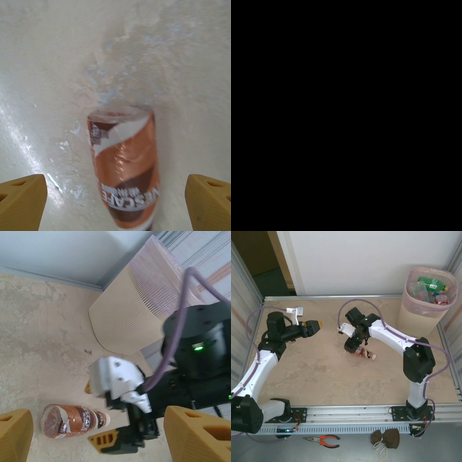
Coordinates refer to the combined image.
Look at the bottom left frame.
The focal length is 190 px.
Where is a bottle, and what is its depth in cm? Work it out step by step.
Position in the image: (69, 420)
Opposite edges: (75, 405), (75, 435)
Apparent size = 435 - 405 = 30 px
Actual size ≈ 5.2 cm
Distance from the camera = focal length × actual size / apparent size = 190 × 5.2 / 30 = 32.9 cm
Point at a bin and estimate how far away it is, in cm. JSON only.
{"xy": [134, 316], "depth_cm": 52.4}
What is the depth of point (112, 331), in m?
0.585
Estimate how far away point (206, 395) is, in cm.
21.6
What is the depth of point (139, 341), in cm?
59.7
